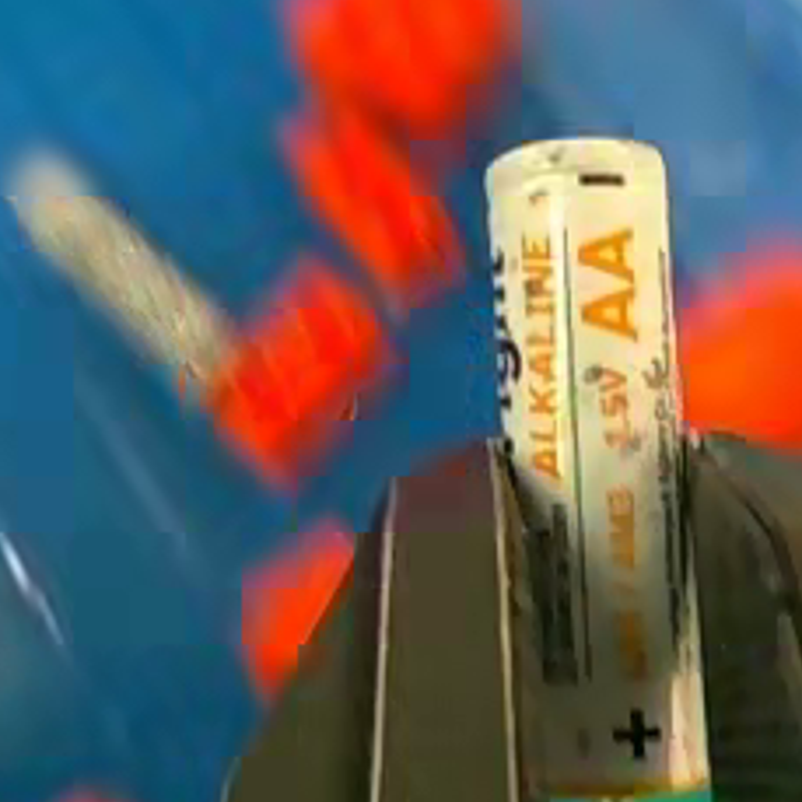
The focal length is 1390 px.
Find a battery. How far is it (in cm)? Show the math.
Position in the image: (593, 439)
Endpoints: (573, 141), (617, 795)
Apparent span = √((617 - 573)² + (795 - 141)²) = 655 px
Physical span ≈ 4.6 cm
Depth = focal length × physical span / apparent span = 1390 × 4.6 / 655 = 9.8 cm
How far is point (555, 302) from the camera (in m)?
0.098
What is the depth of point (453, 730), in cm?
6.6
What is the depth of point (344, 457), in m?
0.221
